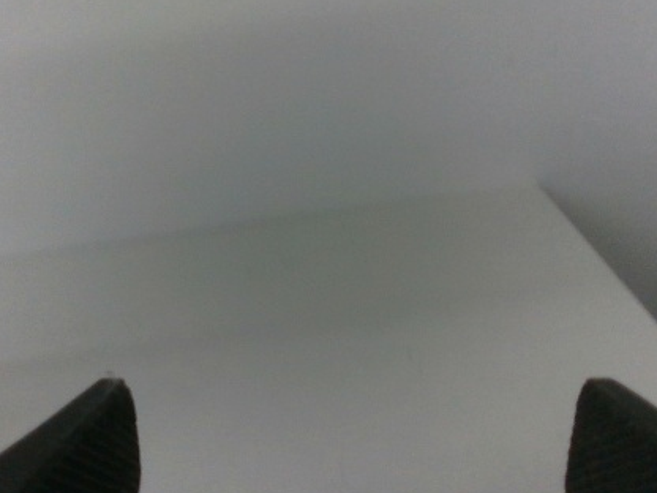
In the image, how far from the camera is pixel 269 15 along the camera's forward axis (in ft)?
1.855

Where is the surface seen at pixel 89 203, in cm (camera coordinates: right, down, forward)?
(-21.2, -3.8, 63.0)

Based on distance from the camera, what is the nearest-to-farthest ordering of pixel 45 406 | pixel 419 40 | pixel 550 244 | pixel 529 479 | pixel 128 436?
pixel 128 436, pixel 529 479, pixel 45 406, pixel 550 244, pixel 419 40

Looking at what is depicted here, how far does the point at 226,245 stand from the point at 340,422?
0.767 ft

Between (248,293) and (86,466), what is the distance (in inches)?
17.00

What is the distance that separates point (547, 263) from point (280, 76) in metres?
0.259

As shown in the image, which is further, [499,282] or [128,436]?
[499,282]

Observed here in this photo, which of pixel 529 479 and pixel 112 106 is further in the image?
pixel 112 106

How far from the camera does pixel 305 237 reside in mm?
587

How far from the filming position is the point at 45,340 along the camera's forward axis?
1.638 feet

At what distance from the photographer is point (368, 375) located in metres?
0.427

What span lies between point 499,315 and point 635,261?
0.991 ft

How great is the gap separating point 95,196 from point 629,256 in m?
0.506

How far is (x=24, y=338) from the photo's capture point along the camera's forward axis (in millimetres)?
504

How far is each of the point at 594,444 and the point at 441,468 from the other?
260 millimetres

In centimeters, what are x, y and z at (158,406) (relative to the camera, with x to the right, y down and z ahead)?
(-10.0, 9.5, 42.1)

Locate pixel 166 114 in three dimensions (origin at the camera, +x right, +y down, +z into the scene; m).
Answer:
(-0.136, -0.111, 0.597)

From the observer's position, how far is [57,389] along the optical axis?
1.472 ft

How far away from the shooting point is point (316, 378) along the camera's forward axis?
16.93 inches

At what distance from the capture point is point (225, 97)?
23.39 inches

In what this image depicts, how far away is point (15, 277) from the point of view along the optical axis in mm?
572

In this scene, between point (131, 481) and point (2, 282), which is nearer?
point (131, 481)

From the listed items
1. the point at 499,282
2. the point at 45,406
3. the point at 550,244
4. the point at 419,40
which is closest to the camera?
the point at 45,406
